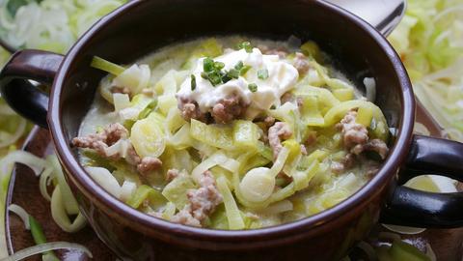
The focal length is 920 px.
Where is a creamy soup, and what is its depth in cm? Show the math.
Location: (231, 132)
Edges: (81, 132), (388, 135)
Size in the image = sqrt((388 - 81)^2 + (135 - 132)^2) = 307 px
Physical size ≈ 10.7 cm
Distance from the camera = focal length * physical size / size in the image = 920 * 10.7 / 307 = 32.1 cm
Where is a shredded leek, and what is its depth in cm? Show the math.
Location: (230, 205)
Edges: (220, 177), (238, 228)
Size in the image = sqrt((238 - 220)^2 + (228 - 177)^2) = 54 px
Physical size ≈ 1.8 cm
Distance from the camera = focal length * physical size / size in the image = 920 * 1.8 / 54 = 30.7 cm
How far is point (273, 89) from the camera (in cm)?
32.7
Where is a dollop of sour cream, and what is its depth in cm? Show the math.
Location: (241, 84)
Edges: (178, 90), (298, 73)
Size in the image = sqrt((298 - 178)^2 + (90 - 73)^2) = 121 px
Physical size ≈ 4.3 cm
Distance from the camera = focal length * physical size / size in the image = 920 * 4.3 / 121 = 32.7 cm
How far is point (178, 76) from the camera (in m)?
0.349
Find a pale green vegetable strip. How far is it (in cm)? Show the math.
Location: (64, 187)
Edges: (51, 156), (74, 214)
Size in the image = sqrt((74 - 51)^2 + (214 - 156)^2) = 62 px
Physical size ≈ 2.3 cm
Distance from the camera = focal length * physical size / size in the image = 920 * 2.3 / 62 = 34.1 cm
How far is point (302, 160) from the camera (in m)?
0.311
